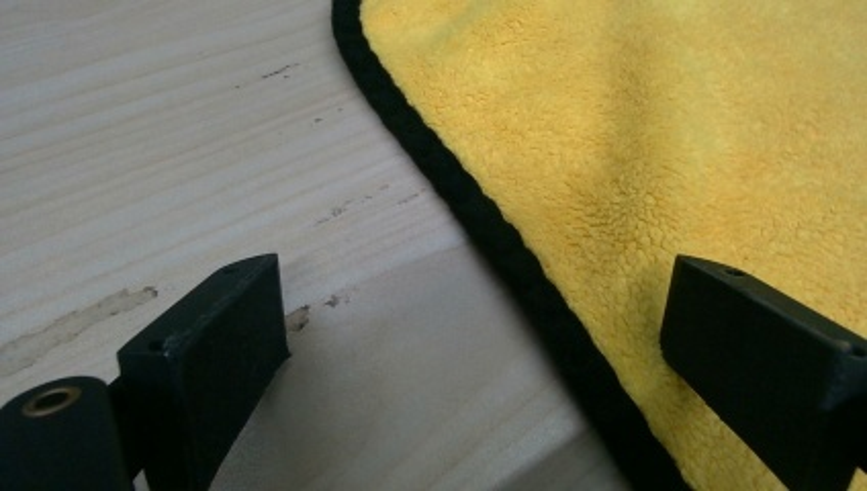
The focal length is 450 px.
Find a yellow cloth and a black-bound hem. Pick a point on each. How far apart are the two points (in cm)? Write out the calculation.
Yellow cloth: pixel (651, 123), depth ≈ 13.5 cm
Black-bound hem: pixel (645, 465), depth ≈ 9.0 cm
Offset across the image ≈ 8.6 cm
Depth offset = 13.5 - 9.0 = 4.5 cm
Total distance = √(offset across the image² + depth offset²) = √(8.6² + 4.5²) = 9.7 cm
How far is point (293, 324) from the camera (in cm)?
10.3
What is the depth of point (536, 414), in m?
0.095
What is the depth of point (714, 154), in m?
0.130
